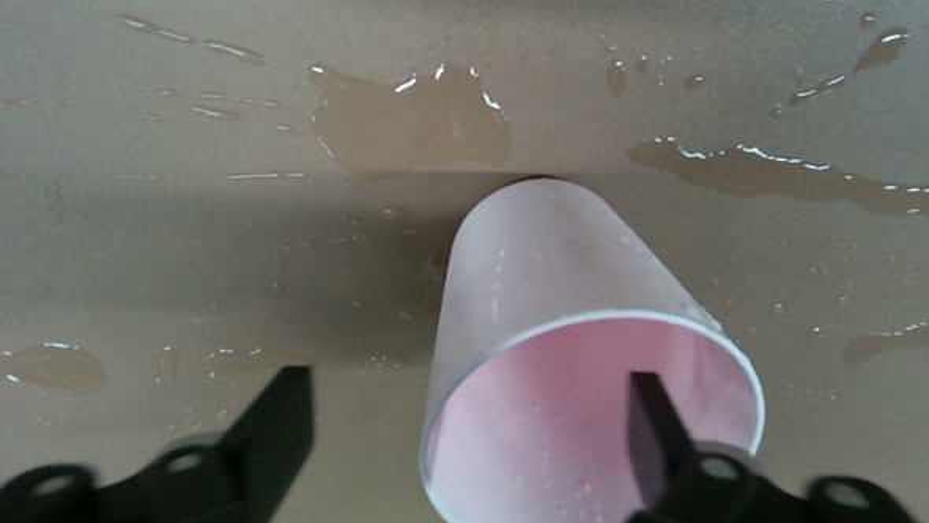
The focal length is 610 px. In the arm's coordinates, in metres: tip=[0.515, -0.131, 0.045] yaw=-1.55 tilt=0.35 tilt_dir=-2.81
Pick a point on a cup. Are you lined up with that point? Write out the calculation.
Cup: pixel (561, 303)
Going straight down, the gripper lands at: (470, 410)
Gap right in the image ≈ 0.019 m
Gap up in the image ≈ 0.050 m
Image right, in the arm's axes = (cos(yaw), sin(yaw)) = (cos(-1.55), sin(-1.55)) = (0.021, -1.000)
Image up, in the arm's axes = (-sin(yaw), cos(yaw)) = (1.000, 0.021)
Move = gap right × image right + gap up × image up = 0.019 × (0.021, -1.000) + 0.050 × (1.000, 0.021) = (0.050, -0.018) m
Target = tip + move = (0.515, -0.131) + (0.050, -0.018) = (0.565, -0.149) m
Distance to move = √(0.050² + (-0.018)²) = 0.053 m
Lined up (within 0.02 m)? 0.053 ≥ 0.02, so no
